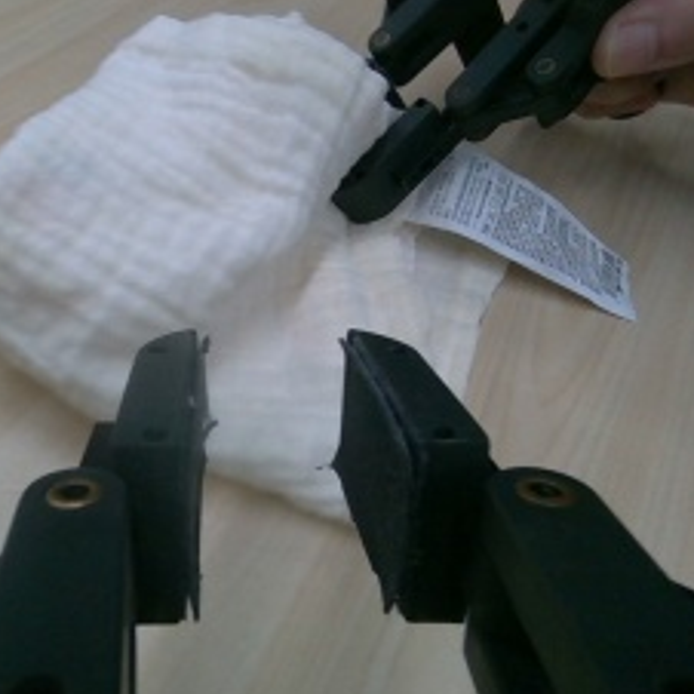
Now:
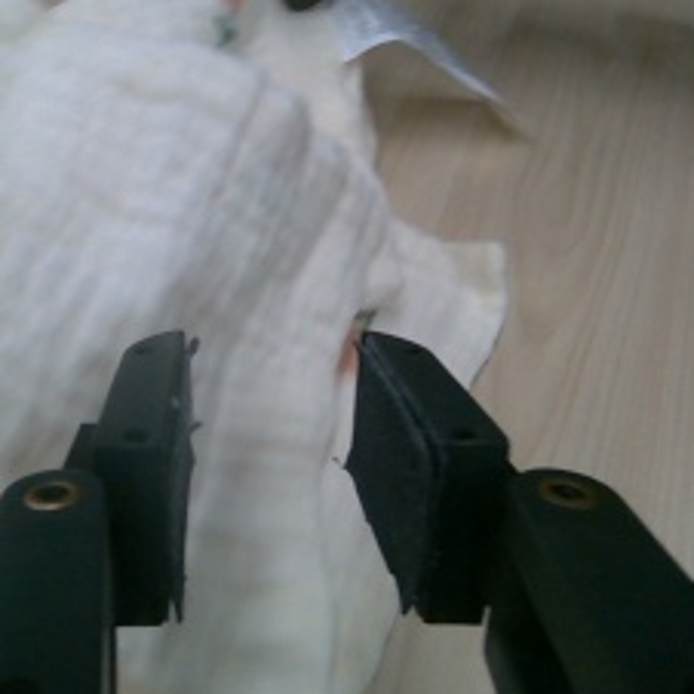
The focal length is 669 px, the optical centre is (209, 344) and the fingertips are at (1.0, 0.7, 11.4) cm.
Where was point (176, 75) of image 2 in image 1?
[299, 60]
